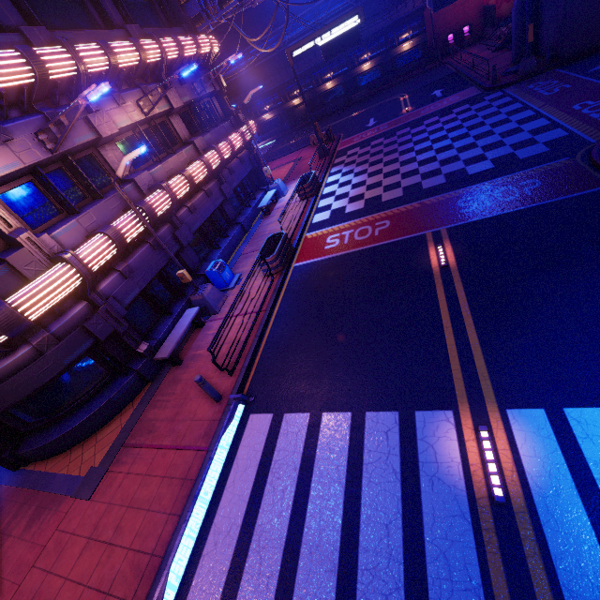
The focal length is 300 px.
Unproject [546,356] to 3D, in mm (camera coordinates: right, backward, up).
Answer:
(4906, -5980, -1131)

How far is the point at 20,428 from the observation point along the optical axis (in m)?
9.71

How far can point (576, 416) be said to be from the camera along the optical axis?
5066 millimetres

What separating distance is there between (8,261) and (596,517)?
12.6m

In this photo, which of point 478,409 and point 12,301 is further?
point 12,301

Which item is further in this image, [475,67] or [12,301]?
[475,67]

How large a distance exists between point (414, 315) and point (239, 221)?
12768 millimetres

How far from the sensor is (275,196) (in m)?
20.0

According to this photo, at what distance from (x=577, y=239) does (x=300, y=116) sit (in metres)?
45.1

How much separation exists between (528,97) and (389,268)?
1493 cm

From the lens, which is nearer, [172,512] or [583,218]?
[172,512]

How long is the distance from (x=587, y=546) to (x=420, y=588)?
2.29 meters

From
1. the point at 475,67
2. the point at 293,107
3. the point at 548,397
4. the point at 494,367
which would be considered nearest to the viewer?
the point at 548,397

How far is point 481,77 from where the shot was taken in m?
22.5

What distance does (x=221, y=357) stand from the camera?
1000 cm

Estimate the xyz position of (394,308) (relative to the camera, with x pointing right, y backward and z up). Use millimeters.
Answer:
(2724, -8672, -257)

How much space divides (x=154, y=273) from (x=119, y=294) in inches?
68.6

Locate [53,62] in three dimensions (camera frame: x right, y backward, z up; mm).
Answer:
(-7255, -8844, 7006)

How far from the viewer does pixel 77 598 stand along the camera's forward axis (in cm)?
604

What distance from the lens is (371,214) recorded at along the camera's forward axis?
13.7 m

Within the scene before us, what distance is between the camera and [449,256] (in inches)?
369

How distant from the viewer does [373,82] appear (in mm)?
39594

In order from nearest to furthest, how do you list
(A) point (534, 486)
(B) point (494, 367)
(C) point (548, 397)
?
(A) point (534, 486) < (C) point (548, 397) < (B) point (494, 367)
